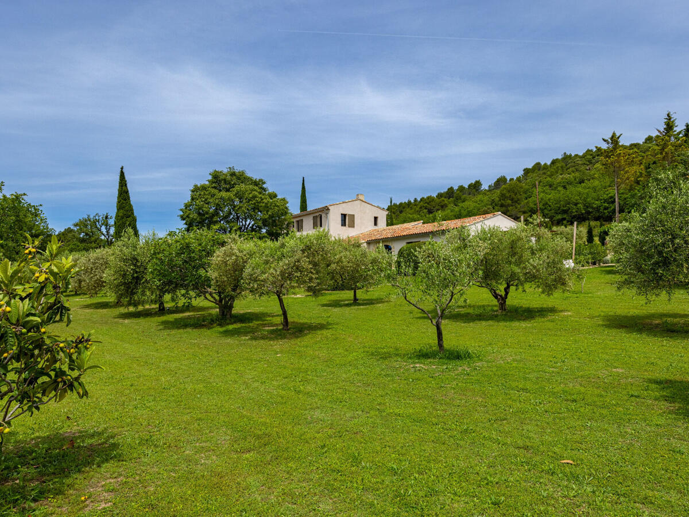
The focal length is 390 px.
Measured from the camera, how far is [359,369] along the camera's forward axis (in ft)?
38.9

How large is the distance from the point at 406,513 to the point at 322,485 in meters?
1.30

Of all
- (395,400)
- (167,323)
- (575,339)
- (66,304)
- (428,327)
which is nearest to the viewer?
(66,304)

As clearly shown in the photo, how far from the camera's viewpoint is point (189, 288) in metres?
22.2

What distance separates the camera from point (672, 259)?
46.6ft

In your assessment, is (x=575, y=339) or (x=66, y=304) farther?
(x=575, y=339)

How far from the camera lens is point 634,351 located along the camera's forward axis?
12656 mm

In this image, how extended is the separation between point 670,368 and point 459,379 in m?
6.04

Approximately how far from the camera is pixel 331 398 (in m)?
9.28

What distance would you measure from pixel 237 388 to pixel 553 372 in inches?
343

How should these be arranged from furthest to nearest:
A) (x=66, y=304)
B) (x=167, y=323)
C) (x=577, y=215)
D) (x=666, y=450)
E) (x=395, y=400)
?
(x=577, y=215)
(x=167, y=323)
(x=395, y=400)
(x=666, y=450)
(x=66, y=304)

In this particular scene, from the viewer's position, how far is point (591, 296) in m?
24.2

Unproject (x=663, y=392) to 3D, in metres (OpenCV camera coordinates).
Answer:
(7.43, 3.13, 9.00)

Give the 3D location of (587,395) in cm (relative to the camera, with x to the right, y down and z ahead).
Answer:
(562, 317, 893)

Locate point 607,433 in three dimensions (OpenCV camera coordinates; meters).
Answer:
(4.78, 3.18, 7.00)

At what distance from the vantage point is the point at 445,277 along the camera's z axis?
39.1 ft

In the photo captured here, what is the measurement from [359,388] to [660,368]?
853cm

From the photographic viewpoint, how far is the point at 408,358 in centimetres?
1282

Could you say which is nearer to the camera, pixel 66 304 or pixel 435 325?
pixel 66 304

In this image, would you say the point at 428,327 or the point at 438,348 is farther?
the point at 428,327

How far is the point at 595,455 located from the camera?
6.26 meters

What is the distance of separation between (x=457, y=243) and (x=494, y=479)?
8.55m

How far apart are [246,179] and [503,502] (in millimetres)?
51677
